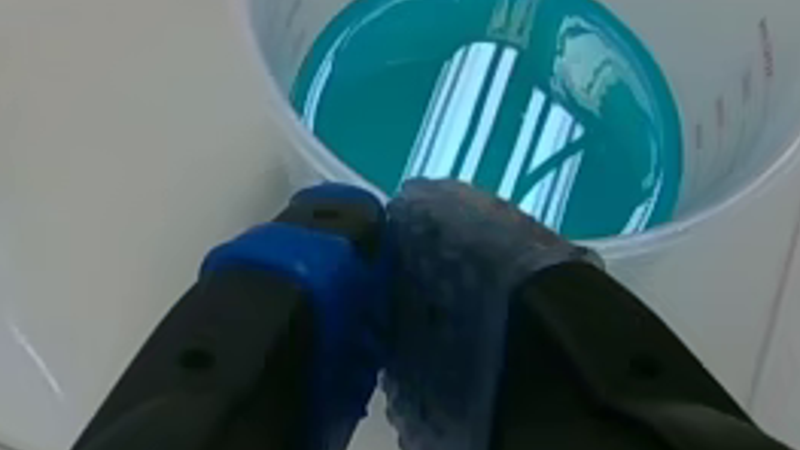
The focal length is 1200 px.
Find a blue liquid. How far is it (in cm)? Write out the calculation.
Location: (485, 74)
Endpoints: (316, 45), (679, 134)
Apparent span = √((679 - 316)² + (134 - 45)²) = 374 px
Physical span ≈ 7.3 cm
Depth = focal length · physical span / apparent span = 1200 · 7.3 / 374 = 23.4 cm
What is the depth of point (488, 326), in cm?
10.8
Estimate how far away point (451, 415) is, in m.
0.117
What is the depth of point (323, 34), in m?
0.242
